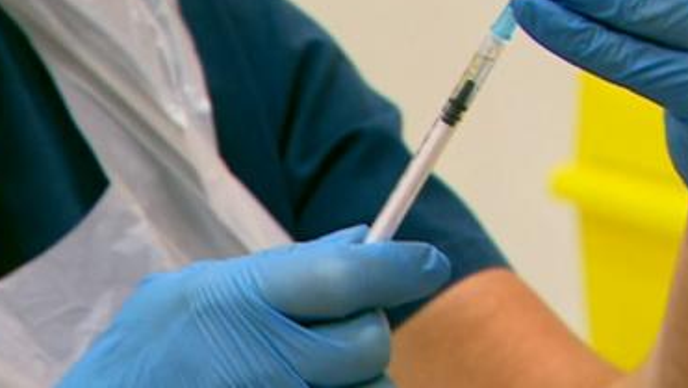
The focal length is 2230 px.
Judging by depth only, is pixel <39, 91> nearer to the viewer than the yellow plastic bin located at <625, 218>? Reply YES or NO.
YES

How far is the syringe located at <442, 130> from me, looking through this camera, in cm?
around 71.3 cm

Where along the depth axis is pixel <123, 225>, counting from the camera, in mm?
around 845 mm

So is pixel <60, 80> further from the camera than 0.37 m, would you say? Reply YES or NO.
YES

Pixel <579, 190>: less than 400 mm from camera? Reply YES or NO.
NO

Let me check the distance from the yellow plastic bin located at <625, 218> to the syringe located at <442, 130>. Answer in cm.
around 32.9 cm

